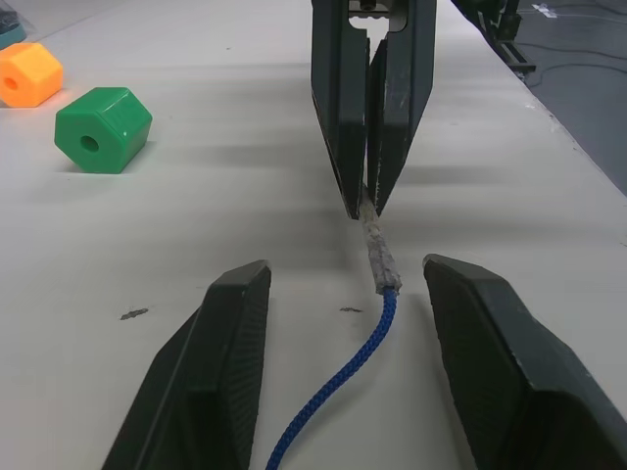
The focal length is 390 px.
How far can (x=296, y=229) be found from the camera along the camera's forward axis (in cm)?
13.7

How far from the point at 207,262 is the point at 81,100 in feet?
0.326

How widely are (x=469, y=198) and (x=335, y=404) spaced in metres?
0.097

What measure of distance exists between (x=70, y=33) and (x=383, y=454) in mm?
455

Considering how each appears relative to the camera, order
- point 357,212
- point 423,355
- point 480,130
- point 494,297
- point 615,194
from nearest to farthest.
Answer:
point 494,297
point 423,355
point 357,212
point 615,194
point 480,130

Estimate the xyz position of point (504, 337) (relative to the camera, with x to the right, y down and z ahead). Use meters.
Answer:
(0.030, 0.017, 0.061)

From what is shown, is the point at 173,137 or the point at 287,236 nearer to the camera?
the point at 287,236

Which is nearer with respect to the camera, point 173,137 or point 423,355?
point 423,355

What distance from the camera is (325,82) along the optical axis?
105 millimetres

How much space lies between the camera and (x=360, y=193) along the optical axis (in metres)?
0.113

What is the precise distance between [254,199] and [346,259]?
0.049 metres

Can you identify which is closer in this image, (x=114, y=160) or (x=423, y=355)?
(x=423, y=355)

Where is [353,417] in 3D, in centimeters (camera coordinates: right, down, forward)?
(0.9, 4.2, 8.8)

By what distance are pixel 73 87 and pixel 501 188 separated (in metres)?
0.270

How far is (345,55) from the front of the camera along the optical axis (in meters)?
0.104

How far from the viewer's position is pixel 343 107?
0.103m

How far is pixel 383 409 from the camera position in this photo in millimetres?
89

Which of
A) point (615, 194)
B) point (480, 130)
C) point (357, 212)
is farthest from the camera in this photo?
point (480, 130)

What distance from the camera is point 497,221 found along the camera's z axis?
137 millimetres

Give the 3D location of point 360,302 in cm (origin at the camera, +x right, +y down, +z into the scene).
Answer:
(1.3, 2.0, 11.2)

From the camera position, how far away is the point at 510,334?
0.062 metres

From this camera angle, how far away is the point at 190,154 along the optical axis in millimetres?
183

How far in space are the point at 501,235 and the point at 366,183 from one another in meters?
0.052
